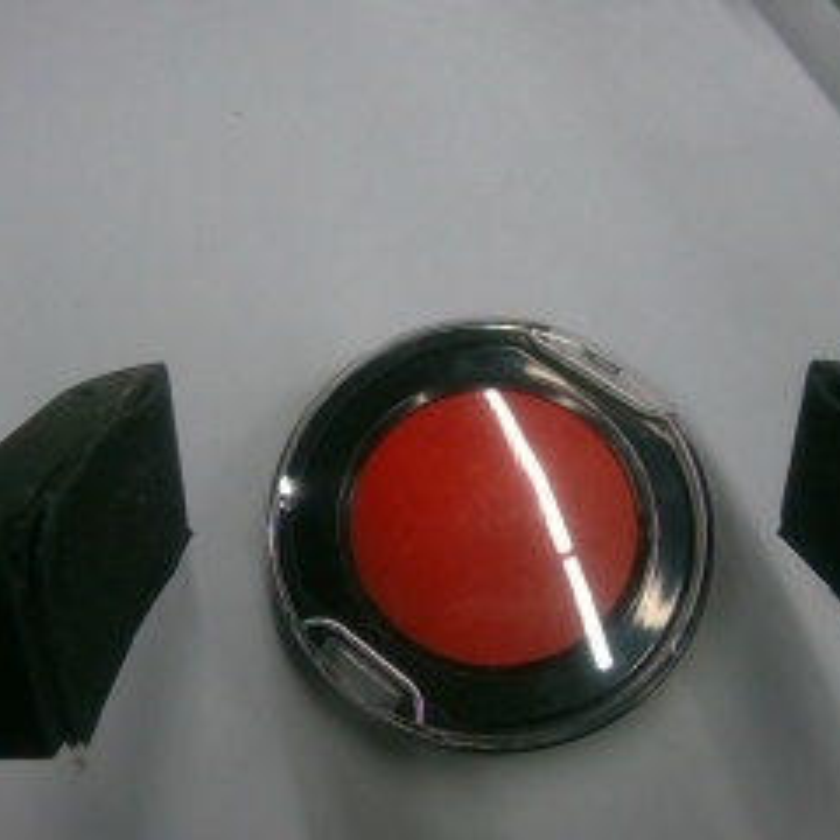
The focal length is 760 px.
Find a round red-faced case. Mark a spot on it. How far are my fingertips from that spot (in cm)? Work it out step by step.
Where the fingertips would meet: at (489, 464), depth ≈ 11.2 cm
Round red-faced case: at (488, 498), depth ≈ 11.0 cm
Forward = object depth - fingertip depth = 11.0 - 11.2 = -0.2 cm
Right of the fingertips ≈ 0.0 cm
Down from the fingertips ≈ 0.5 cm
Total distance = sqrt(forward^2 + right^2 + down^2) = sqrt((-0.2)^2 + 0.0^2 + 0.5^2) = 0.5 cm
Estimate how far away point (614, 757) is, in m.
0.098
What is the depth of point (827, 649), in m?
0.103
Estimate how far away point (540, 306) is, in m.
0.128
